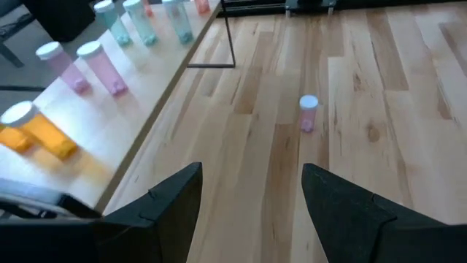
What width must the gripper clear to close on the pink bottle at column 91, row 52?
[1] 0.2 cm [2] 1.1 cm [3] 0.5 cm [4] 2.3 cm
4

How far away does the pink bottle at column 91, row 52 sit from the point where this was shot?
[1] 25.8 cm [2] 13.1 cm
1

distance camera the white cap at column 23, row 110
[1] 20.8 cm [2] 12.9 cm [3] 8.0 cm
1

